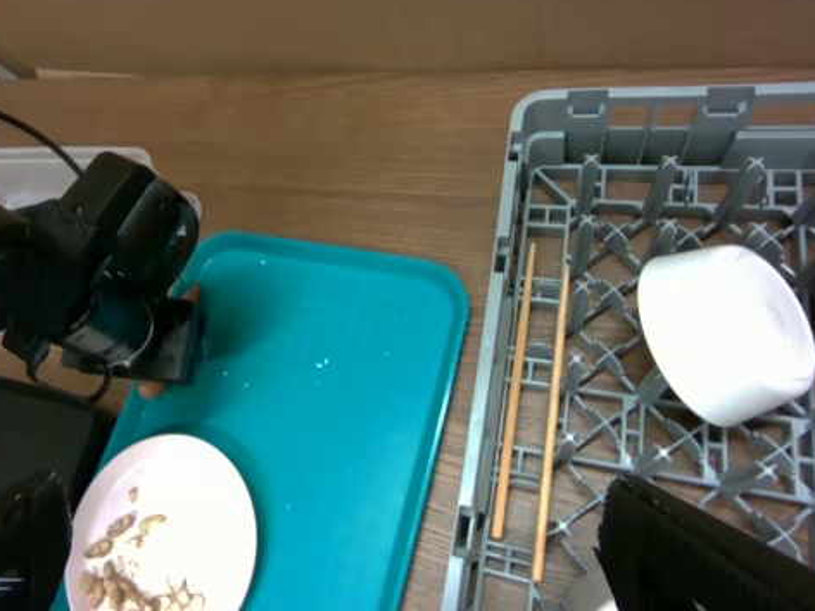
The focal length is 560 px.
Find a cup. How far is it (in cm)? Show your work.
Pixel: (724, 318)
Edges: (691, 253), (763, 411)
Size in pixels = √((763 - 691)² + (411 - 253)²) = 174 px
Actual size ≈ 10.3 cm
Distance from the camera = focal length × actual size / size in pixels = 560 × 10.3 / 174 = 33.1 cm
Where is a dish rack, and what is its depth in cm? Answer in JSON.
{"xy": [662, 170], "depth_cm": 42.1}
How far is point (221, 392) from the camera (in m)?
0.54
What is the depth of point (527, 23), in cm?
53.4
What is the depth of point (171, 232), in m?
0.37
